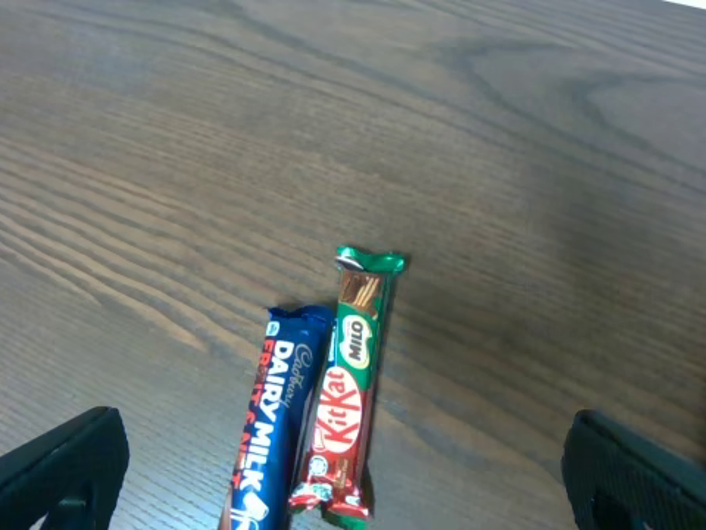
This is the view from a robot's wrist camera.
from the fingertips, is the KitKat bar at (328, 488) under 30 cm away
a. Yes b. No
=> a
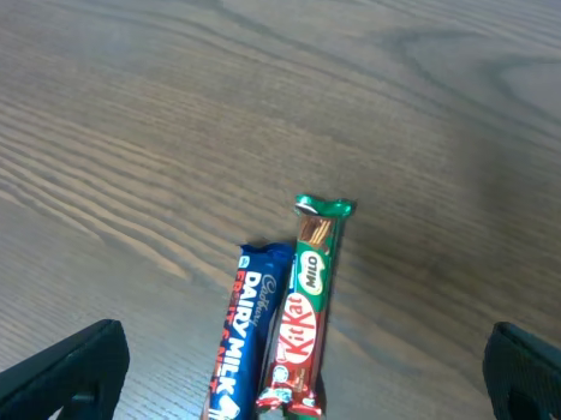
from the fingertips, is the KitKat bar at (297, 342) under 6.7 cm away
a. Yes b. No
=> b
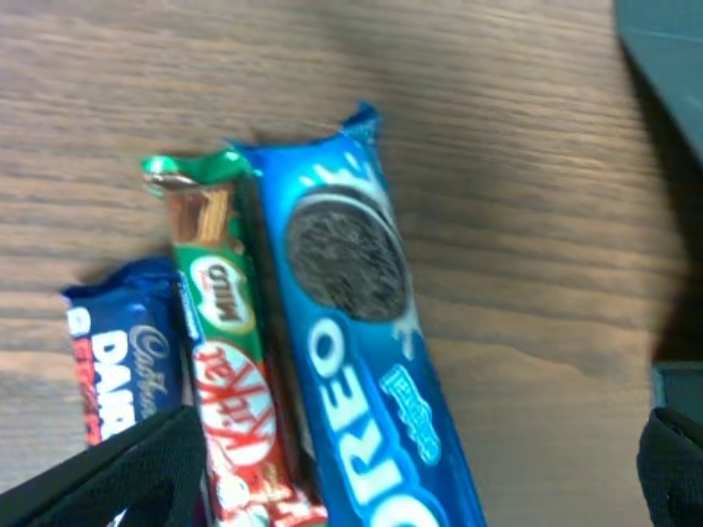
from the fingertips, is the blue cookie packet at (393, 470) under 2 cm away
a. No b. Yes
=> a
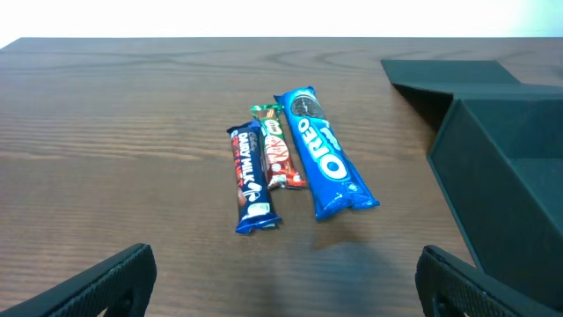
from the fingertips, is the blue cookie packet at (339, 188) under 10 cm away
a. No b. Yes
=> a
